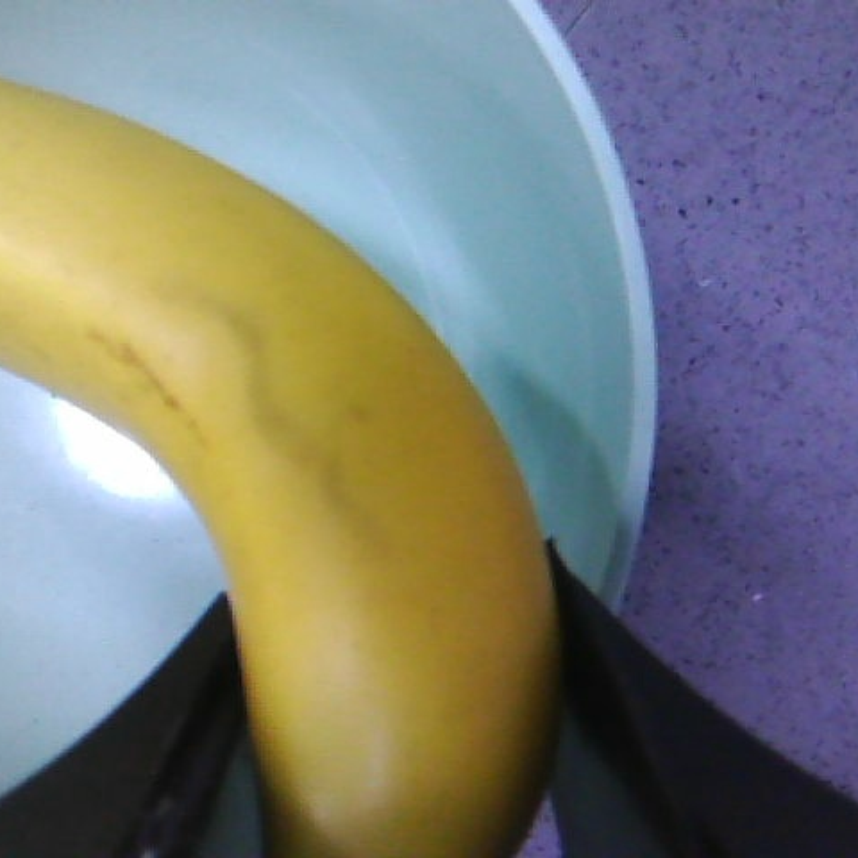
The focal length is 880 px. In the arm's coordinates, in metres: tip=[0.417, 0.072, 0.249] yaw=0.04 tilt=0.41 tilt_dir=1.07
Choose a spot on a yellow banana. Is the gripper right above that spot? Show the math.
Yellow banana: at (4, 222)
Where the gripper would land: (404, 649)
Error right in the picture: about -0.045 m
Error up in the picture: about 0.052 m
Picture right, in the arm's axes = (cos(yaw), sin(yaw)) = (cos(0.04), sin(0.04)) = (0.999, 0.040)
Picture up, in the arm's axes = (-sin(yaw), cos(yaw)) = (-0.040, 0.999)
Move = error right * picture right + error up * picture up = -0.045 * (0.999, 0.040) + 0.052 * (-0.040, 0.999) = (-0.047, 0.050) m
Goal = tip + move = (0.417, 0.072) + (-0.047, 0.050) = (0.370, 0.122) m
Length of the move = sqrt((-0.047)^2 + 0.050^2) = 0.069 m
Lined up (within 0.02 m)? 0.069 >= 0.02, so no
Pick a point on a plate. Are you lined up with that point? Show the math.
Plate: at (13, 567)
Where the gripper would land: (404, 649)
Error right in the picture: about -0.070 m
Error up in the picture: about -0.004 m
Picture right, in the arm's axes = (cos(yaw), sin(yaw)) = (cos(0.04), sin(0.04)) = (0.999, 0.040)
Picture up, in the arm's axes = (-sin(yaw), cos(yaw)) = (-0.040, 0.999)
Move = error right * picture right + error up * picture up = -0.070 * (0.999, 0.040) + (-0.004) * (-0.040, 0.999) = (-0.070, -0.007) m
Goal = tip + move = (0.417, 0.072) + (-0.070, -0.007) = (0.347, 0.065) m
Length of the move = sqrt((-0.070)^2 + (-0.007)^2) = 0.070 m
Lined up (within 0.02 m)? 0.070 >= 0.02, so no
